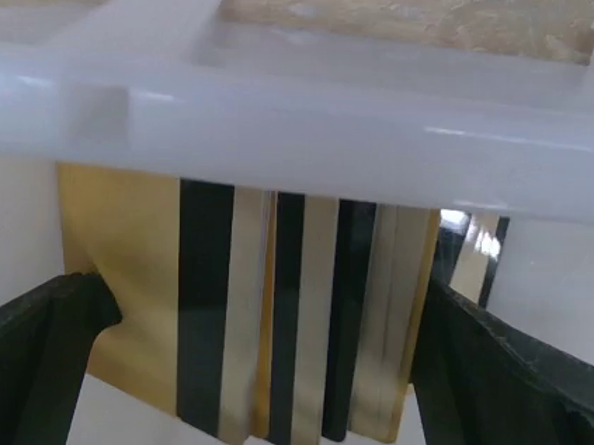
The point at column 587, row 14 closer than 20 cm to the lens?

yes

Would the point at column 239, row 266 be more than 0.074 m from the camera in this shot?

yes

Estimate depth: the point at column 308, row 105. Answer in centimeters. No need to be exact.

Around 6 cm.

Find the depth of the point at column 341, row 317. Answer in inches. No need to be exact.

I'd say 5 in.

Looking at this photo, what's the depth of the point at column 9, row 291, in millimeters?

I'd say 128 mm.

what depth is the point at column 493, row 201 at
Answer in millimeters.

65 mm, roughly.

